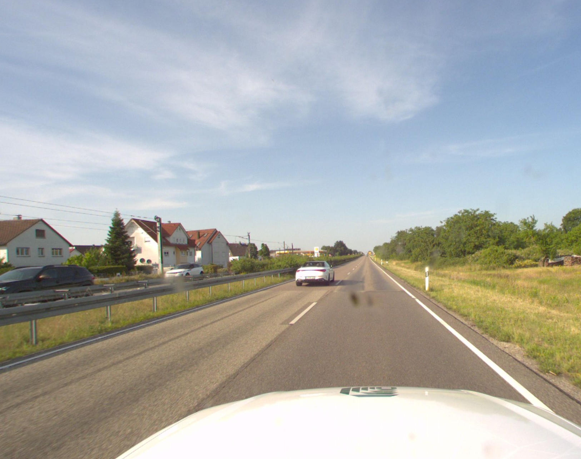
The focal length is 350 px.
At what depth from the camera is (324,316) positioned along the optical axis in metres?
9.04

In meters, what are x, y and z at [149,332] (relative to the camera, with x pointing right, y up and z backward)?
(-2.92, -2.23, -8.14)

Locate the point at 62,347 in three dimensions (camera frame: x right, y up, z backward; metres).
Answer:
(-4.02, -2.16, -7.19)

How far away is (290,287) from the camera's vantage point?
1942 centimetres

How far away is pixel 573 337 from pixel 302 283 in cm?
1313

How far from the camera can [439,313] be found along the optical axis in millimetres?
8421

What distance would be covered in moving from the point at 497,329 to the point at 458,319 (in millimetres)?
1496

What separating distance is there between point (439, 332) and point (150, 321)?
23.9 ft

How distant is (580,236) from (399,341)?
3186 inches

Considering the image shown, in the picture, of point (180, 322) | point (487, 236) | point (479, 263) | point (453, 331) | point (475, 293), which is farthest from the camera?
point (487, 236)

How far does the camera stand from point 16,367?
5994 mm

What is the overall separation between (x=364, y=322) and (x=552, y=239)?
4336 centimetres

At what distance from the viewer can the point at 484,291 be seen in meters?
15.2

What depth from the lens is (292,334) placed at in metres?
7.06

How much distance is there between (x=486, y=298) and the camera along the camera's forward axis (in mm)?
11604

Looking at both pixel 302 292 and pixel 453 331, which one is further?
pixel 302 292

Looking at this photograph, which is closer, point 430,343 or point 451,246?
point 430,343

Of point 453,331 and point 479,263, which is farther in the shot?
point 479,263

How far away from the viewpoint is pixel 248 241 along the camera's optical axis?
240 feet

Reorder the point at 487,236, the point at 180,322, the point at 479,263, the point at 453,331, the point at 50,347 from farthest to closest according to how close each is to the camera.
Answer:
the point at 487,236
the point at 479,263
the point at 180,322
the point at 50,347
the point at 453,331

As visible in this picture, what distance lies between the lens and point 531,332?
20.4 ft

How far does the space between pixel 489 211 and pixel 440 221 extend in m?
9.44

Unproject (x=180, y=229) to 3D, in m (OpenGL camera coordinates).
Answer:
(-23.39, -0.31, -84.62)
